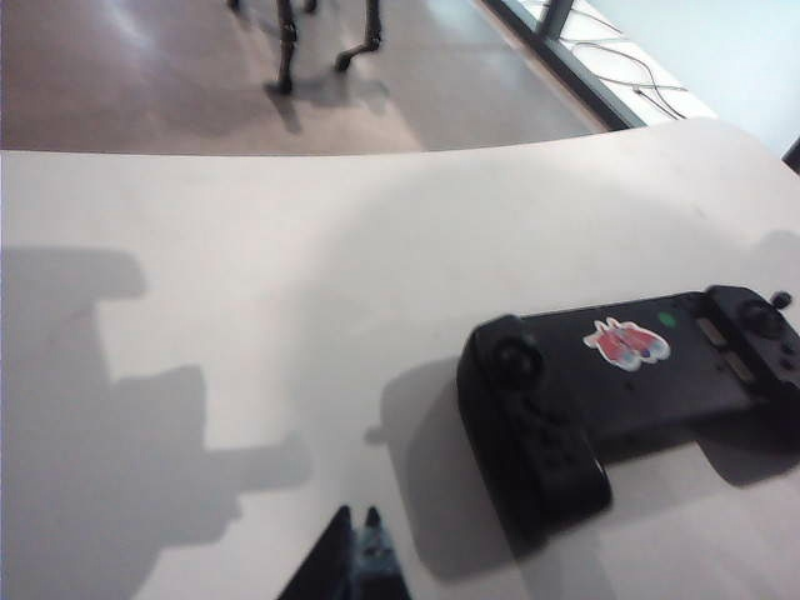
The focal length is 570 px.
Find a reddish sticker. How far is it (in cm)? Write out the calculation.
Position in the image: (626, 344)
Edges: (596, 330), (657, 359)
Apparent size = sqrt((657 - 596)^2 + (359 - 330)^2) = 68 px
Physical size: about 3.7 cm
Depth = focal length * physical size / apparent size = 570 * 3.7 / 68 = 31.0 cm
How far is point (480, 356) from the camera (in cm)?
28.4
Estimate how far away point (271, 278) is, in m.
0.34
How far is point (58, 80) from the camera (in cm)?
153.4
